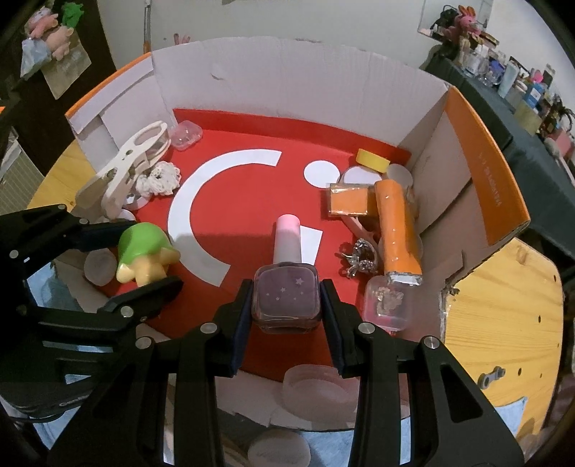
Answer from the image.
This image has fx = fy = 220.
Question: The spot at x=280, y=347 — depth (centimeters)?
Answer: The camera is separated from the spot at x=280, y=347 by 12 cm.

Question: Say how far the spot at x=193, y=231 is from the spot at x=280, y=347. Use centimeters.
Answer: The vector from the spot at x=193, y=231 to the spot at x=280, y=347 has a length of 11 cm.

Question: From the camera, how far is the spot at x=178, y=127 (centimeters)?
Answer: The distance from the camera to the spot at x=178, y=127 comes out to 20 cm.

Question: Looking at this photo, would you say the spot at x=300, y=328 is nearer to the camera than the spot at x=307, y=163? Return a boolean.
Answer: True

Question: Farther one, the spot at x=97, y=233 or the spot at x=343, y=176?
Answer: Of the spot at x=97, y=233 and the spot at x=343, y=176, the one with the larger depth is the spot at x=343, y=176.

